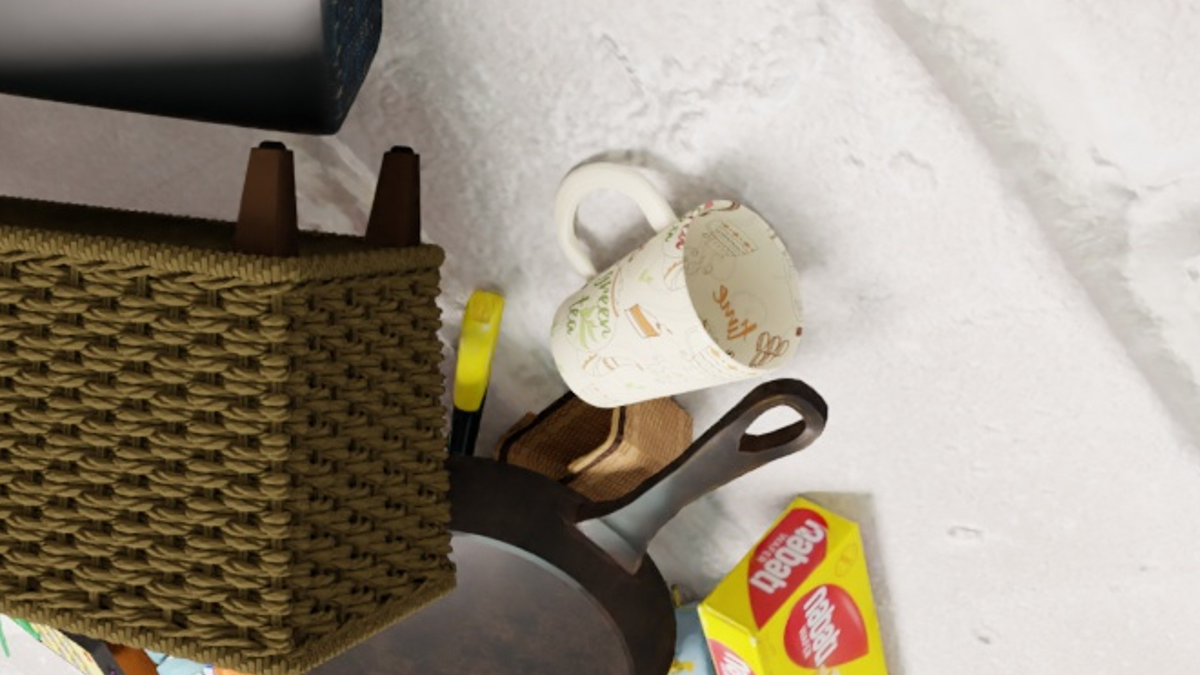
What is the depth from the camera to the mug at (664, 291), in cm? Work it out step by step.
Edges: (552, 320), (803, 318)
Real span parallel to the image plane ≈ 11.7 cm
Span in pixels = √((803 − 552)² + (320 − 318)²) = 251 px
Focal length ≈ 1670 px
Depth = focal length × real span ÷ span in pixels = 1670 × 11.7 ÷ 251 = 77.8 cm
